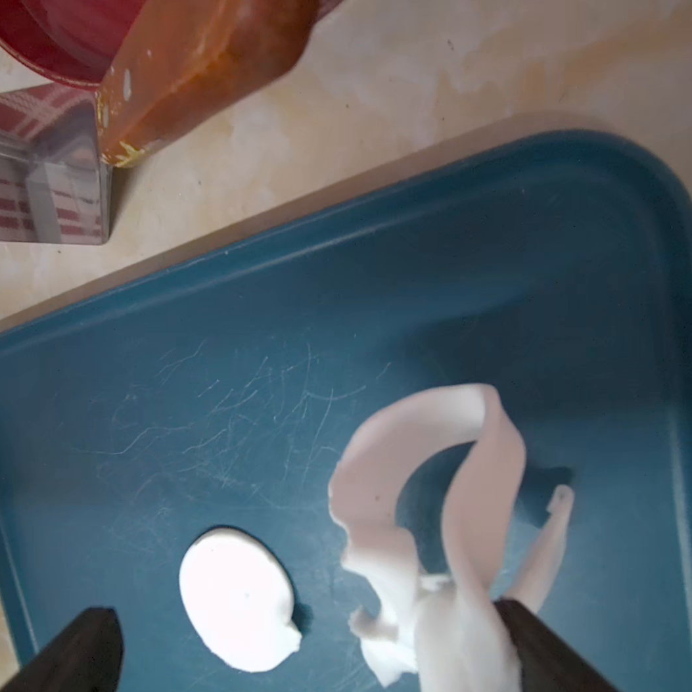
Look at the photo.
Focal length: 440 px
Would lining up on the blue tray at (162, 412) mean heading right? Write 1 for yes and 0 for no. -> 0
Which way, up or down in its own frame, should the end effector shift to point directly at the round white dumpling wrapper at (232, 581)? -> down
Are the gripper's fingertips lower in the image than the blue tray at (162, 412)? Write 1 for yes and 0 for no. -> 1
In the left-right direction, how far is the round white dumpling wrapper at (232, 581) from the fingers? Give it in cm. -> left: 3.0cm
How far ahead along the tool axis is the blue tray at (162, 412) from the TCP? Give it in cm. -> 12.2cm
